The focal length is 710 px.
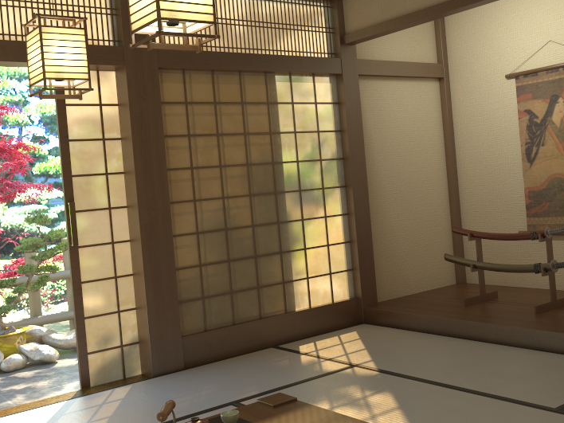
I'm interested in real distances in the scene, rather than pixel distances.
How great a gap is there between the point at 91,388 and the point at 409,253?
320 centimetres

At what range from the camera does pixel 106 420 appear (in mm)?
4217

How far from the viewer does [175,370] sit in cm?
521

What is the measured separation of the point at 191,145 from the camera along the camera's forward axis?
5.42 m

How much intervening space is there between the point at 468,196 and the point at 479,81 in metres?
1.14

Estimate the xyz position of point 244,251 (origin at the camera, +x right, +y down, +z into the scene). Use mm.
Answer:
(-296, 318, 5690)

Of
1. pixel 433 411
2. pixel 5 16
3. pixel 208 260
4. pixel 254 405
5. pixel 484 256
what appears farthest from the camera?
pixel 484 256

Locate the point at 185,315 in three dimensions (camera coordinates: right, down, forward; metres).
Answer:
(-0.73, 0.78, 5.37)

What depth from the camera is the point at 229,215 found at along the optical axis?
5614mm

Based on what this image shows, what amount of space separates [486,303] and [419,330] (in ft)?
2.16

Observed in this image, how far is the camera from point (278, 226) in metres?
5.89

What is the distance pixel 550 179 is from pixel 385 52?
1915 millimetres

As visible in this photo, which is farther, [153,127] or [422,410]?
[153,127]

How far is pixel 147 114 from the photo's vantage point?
5.12 metres

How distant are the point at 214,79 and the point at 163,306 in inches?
70.8

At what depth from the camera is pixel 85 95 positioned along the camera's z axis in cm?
506

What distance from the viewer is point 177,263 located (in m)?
5.34

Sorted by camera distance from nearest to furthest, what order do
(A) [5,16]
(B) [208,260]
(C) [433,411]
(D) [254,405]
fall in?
(D) [254,405], (C) [433,411], (A) [5,16], (B) [208,260]

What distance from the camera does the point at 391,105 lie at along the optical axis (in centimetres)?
667

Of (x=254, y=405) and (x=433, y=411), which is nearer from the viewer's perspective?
(x=254, y=405)

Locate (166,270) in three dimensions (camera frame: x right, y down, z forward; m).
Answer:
(-0.84, 0.43, 5.18)

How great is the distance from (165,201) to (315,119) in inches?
65.1

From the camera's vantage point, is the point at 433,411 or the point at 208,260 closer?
the point at 433,411
